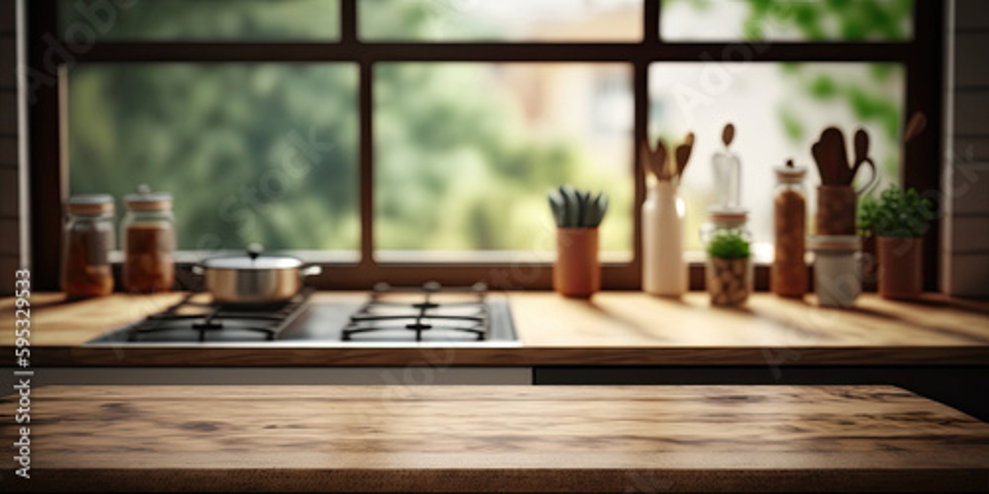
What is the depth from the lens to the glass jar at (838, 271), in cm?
233.0
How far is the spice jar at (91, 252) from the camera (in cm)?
240.6
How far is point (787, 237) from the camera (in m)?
2.461
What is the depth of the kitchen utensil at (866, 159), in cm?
241.2
